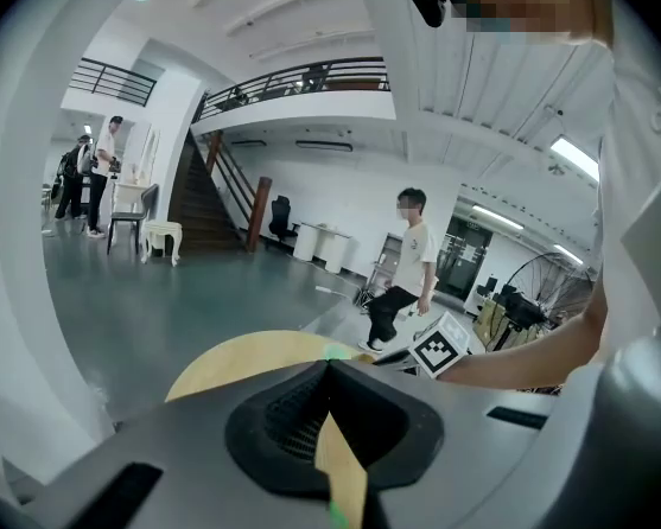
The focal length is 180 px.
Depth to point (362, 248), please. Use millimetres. Looks like 3542 mm.
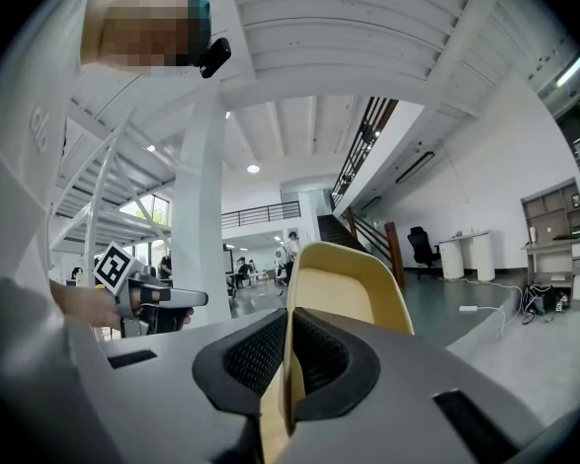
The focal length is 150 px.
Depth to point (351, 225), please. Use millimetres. Looks like 4488 mm.
